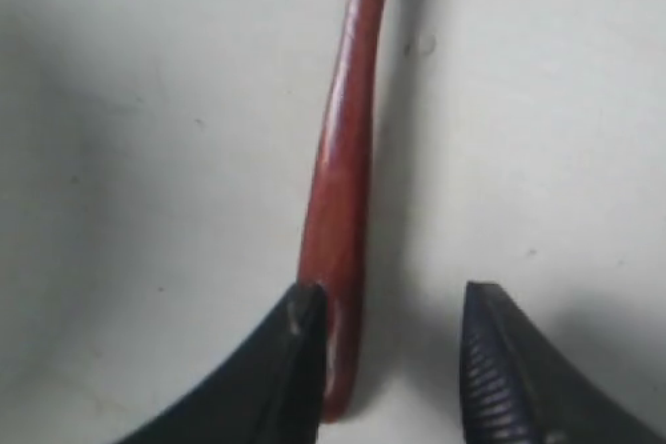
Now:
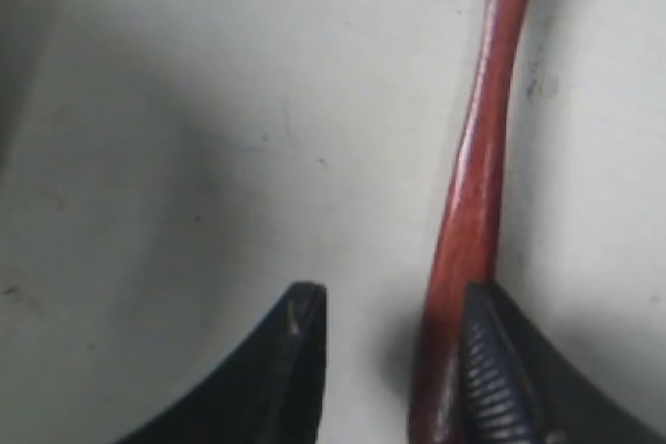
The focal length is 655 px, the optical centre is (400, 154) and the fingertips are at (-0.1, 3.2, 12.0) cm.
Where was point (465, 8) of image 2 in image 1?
out of view
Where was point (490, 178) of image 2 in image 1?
[359, 137]
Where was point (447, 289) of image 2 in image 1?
[318, 247]
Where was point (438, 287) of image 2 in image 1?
[310, 245]
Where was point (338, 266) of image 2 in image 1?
[216, 227]
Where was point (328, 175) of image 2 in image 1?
[204, 135]
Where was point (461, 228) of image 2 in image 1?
[329, 187]
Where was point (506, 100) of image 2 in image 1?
[374, 60]
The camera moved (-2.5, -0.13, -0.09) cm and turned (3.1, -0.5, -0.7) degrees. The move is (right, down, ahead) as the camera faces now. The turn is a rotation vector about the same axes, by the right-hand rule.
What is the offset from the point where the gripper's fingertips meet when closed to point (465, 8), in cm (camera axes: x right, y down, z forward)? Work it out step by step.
Match in image 1: out of view, so can't triangulate
Depth ≈ 14.0 cm
Right of the camera = (x − centre x) × depth / focal length = (465 − 400) × 14.0 / 655 = 1.4 cm
Down from the camera = (y − centre y) × depth / focal length = (8 − 154) × 14.0 / 655 = -3.1 cm
From the fingertips = (right, down, depth) − fingertips = (1.4, -3.1, 14.0) − (-0.1, 3.2, 12.0) = (1.5, -6.3, 2.0) cm
Would the fingertips close on that exact spot? no
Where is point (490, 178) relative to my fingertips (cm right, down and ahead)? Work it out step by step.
Match in image 1: (359, 137)
Lens distortion: small
Corrected for the turn = (359, 137) rotated by (-3.1, 0.5, 0.7) degrees = (365, 172)
Parallax in x = 365 − 490 = -125 px
Pixels from centre = 365 − 400 = -35 px
Depth = (focal length × move right − pixels from centre × move ahead) / parallax = (655 × (-2.5) − (-35) × (-0.09)) / (-125) = (-1637.5 − 3.15) / (-125) = -1640.65 / (-125) = 13.1 cm
Right of the camera = (x − centre x) × depth / focal length = (490 − 400) × 13.1 / 655 = 1.8 cm
Down from the camera = (y − centre y) × depth / focal length = (178 − 154) × 13.1 / 655 = 0.5 cm
From the fingertips = (right, down, depth) − fingertips = (1.8, 0.5, 13.1) − (-0.1, 3.2, 12.0) = (1.9, -2.7, 1.1) cm
Would the fingertips close on that exact spot? no
